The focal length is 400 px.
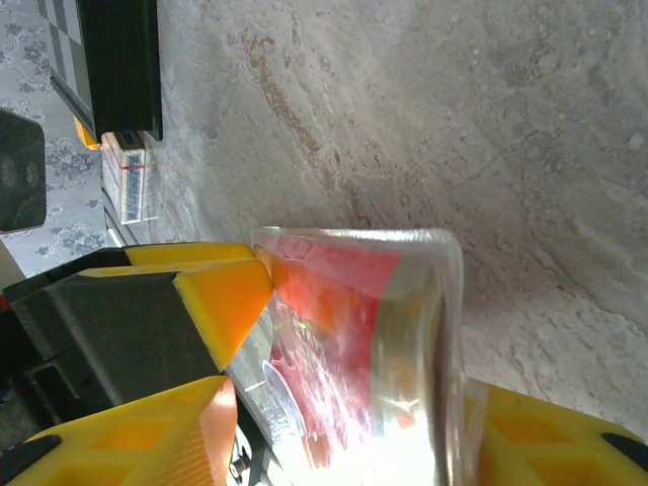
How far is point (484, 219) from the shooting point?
0.104 m

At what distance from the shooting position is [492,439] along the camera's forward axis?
0.062m

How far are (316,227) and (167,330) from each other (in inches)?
2.73

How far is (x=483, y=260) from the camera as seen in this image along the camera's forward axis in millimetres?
106

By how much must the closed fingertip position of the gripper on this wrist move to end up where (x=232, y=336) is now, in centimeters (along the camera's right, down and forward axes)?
(-3.2, -0.4, 3.9)

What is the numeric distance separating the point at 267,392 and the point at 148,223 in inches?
8.43

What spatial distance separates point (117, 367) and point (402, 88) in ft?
0.394

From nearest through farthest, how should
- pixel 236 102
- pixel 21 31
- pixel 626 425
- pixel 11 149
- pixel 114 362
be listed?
pixel 626 425, pixel 114 362, pixel 11 149, pixel 236 102, pixel 21 31

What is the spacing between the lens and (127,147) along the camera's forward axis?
321mm

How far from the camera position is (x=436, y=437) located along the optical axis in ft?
0.274

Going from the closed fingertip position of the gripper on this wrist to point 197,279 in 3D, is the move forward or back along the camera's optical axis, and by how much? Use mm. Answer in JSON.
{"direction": "forward", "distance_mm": 32}

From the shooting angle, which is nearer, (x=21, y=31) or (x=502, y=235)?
(x=502, y=235)

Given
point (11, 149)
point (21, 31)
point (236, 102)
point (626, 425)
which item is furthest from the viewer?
point (21, 31)

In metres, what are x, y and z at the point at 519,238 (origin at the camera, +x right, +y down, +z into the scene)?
(0.048, -0.001, 0.097)

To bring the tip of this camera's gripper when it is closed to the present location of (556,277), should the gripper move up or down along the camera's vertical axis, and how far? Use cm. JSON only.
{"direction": "up", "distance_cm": 2.7}

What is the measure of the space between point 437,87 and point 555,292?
0.060 m

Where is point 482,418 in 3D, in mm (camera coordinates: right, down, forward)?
(27, 31, 69)

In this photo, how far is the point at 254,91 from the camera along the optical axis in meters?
0.178

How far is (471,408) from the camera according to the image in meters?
0.072

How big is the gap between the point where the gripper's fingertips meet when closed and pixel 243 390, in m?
0.194

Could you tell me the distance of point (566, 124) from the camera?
3.31 inches

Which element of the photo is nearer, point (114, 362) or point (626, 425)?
point (626, 425)

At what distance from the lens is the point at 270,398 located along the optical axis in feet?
0.770

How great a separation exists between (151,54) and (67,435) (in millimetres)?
257

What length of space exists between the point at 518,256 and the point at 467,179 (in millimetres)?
24

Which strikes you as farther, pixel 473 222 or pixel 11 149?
pixel 11 149

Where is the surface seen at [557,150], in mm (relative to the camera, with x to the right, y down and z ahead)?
(51, -21, 87)
